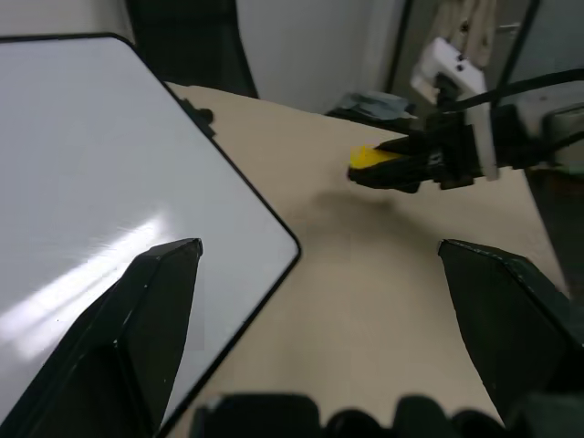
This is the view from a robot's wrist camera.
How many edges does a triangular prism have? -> Nine edges
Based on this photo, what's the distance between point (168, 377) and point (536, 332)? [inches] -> About 2.8 inches.
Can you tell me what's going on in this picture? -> A robot arm with a dark gripper holds something yellow above a beige table, beside a glossy white board with a black edge, seen from between another gripper's dark fingers.
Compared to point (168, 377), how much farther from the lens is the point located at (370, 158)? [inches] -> About 11.2 inches.
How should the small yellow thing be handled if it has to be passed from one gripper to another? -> Hold it gently but securely, and let go only once the other gripper has a firm grip.
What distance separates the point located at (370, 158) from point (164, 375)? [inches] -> About 12.6 inches.
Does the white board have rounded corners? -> Yes, it does.
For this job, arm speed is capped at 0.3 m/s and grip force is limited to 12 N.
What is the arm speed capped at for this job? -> The arm speed is capped at 0.3 m/s.
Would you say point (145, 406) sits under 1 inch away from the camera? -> Nope.
